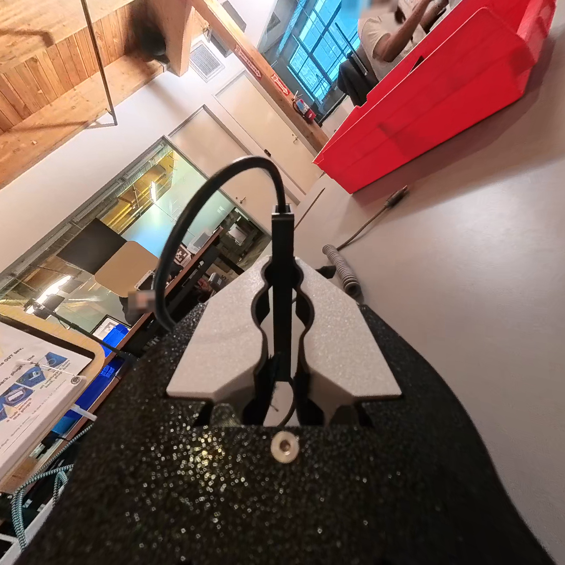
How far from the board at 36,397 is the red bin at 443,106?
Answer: about 70.2cm
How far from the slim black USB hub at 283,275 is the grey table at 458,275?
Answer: about 14.4cm
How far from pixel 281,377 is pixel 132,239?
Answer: about 428.4cm
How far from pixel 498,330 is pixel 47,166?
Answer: about 458.8cm
